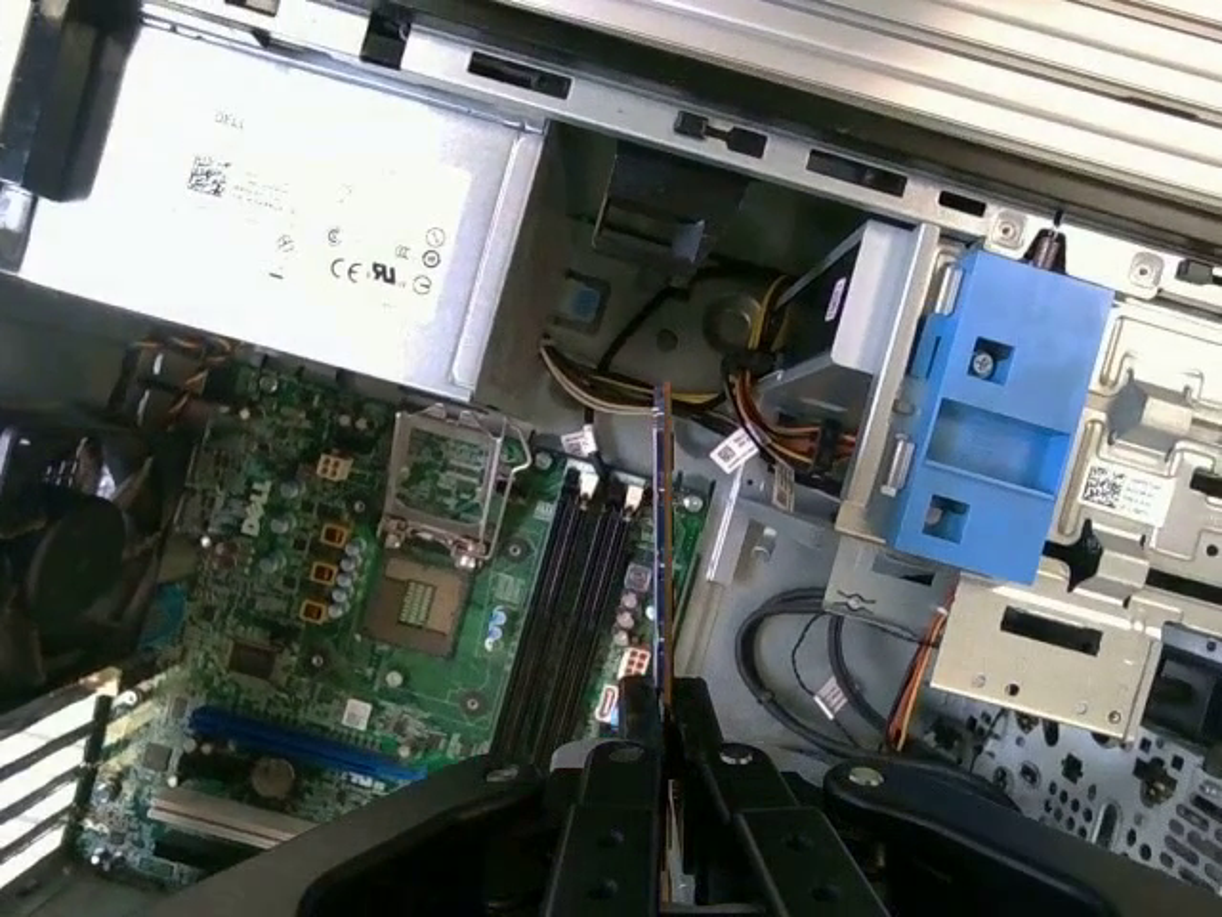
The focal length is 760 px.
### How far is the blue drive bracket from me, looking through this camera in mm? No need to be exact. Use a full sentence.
From the viewpoint of this photo, the blue drive bracket is 198 mm away.

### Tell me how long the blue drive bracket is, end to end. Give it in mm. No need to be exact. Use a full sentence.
Lengthwise, the blue drive bracket comes in at around 82 mm.

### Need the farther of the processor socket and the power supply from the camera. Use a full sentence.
Of the processor socket and the power supply, the one farther from the camera is the processor socket.

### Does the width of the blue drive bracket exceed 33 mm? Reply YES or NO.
YES

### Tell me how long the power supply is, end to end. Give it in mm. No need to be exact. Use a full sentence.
In real life, the power supply is about 115 mm long.

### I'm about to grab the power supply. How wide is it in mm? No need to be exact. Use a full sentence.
Side to side, the width of the power supply is about 75 mm.

